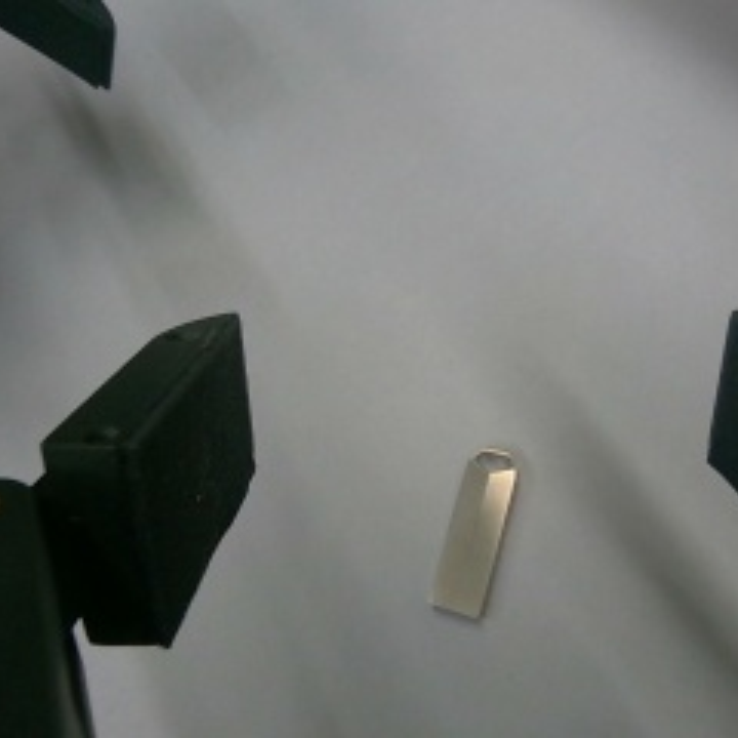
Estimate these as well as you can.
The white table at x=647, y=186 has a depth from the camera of 18 cm.
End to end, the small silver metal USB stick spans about 4 cm.
